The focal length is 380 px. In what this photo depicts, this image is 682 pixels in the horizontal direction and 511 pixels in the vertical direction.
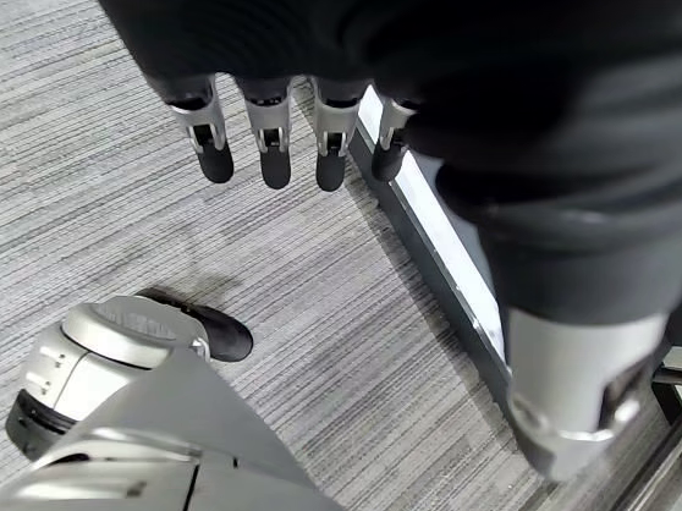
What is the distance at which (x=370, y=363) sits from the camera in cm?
65.8

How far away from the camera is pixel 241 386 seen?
0.581m

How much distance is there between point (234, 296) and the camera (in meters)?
0.594

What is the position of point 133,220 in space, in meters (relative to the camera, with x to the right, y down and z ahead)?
(-0.304, -0.051, 0.559)

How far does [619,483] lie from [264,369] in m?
0.799

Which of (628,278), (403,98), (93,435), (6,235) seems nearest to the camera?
(628,278)

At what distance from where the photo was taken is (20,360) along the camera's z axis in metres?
0.492

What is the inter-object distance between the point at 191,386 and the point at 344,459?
50.6 centimetres

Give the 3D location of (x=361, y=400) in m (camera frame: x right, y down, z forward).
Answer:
(0.035, 0.246, 0.644)

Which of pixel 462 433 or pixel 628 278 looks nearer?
pixel 628 278

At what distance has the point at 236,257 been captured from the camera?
1.978ft

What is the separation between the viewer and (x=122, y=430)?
0.137 meters

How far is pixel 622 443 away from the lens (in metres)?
0.826

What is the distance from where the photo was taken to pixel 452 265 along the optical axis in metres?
0.563

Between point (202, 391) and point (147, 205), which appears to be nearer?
point (202, 391)

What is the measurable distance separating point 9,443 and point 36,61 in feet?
1.712

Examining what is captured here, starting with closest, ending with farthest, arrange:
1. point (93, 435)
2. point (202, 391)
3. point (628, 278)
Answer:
point (628, 278) < point (93, 435) < point (202, 391)

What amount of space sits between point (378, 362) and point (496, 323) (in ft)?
0.683

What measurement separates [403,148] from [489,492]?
0.777m

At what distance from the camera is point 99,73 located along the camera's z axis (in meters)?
0.568

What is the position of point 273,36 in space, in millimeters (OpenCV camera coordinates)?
(-11, -35, 61)

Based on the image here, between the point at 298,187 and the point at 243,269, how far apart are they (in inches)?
6.62

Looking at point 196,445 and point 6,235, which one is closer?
point 196,445
